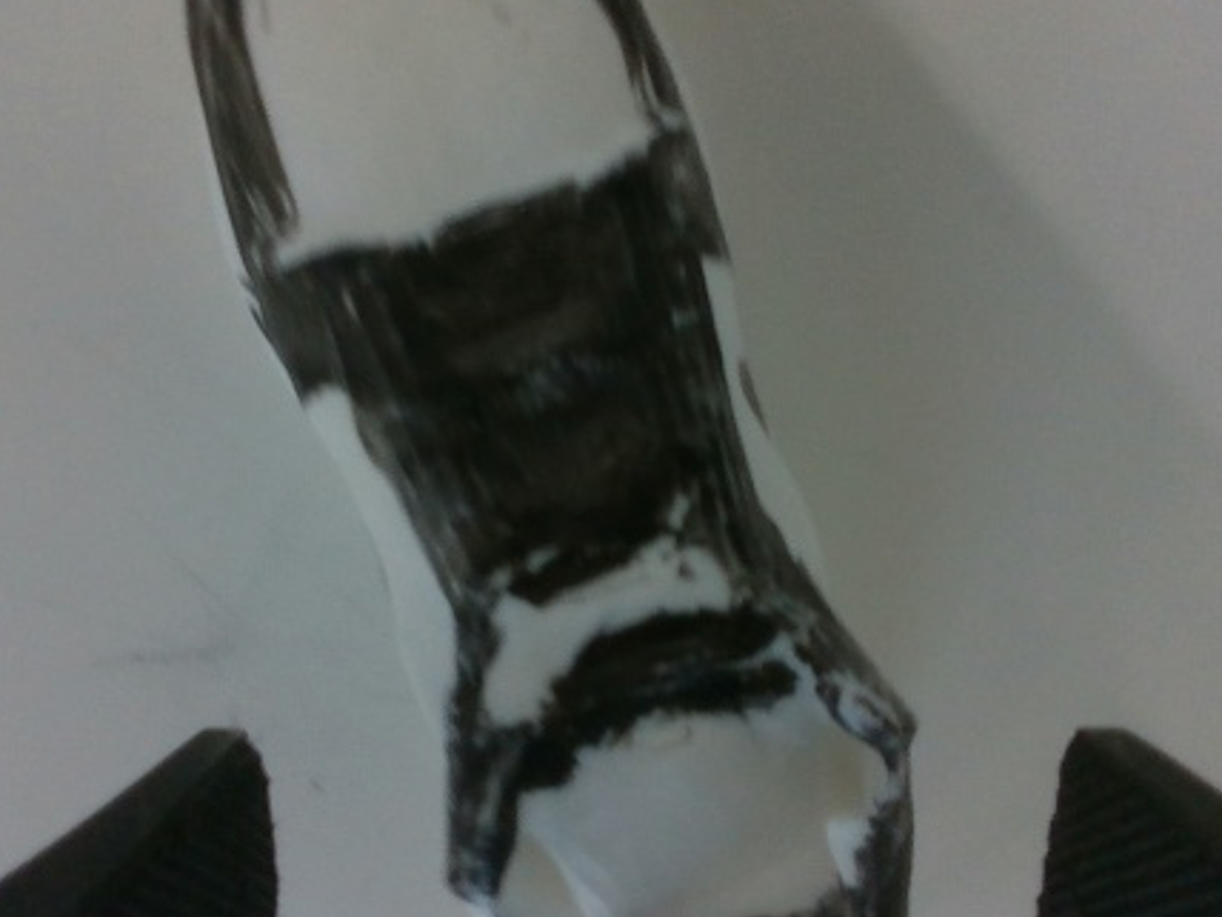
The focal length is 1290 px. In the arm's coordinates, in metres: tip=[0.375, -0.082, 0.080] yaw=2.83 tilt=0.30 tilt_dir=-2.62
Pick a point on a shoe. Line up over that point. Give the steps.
Shoe: pixel (598, 535)
Where the gripper would land: (660, 832)
Error right in the image: about -0.007 m
Error up in the image: about 0.028 m
Image right, in the arm's axes = (cos(yaw), sin(yaw)) = (cos(2.83), sin(2.83)) = (-0.952, 0.307)
Image up, in the arm's axes = (-sin(yaw), cos(yaw)) = (-0.307, -0.952)
Move = error right * image right + error up * image up = -0.007 * (-0.952, 0.307) + 0.028 * (-0.307, -0.952) = (-0.002, -0.029) m
Goal = tip + move = (0.375, -0.082) + (-0.002, -0.029) = (0.373, -0.111) m
Distance to move = sqrt((-0.002)^2 + (-0.029)^2) = 0.029 m
Already lined up (within 0.02 m)? 0.029 >= 0.02, so no
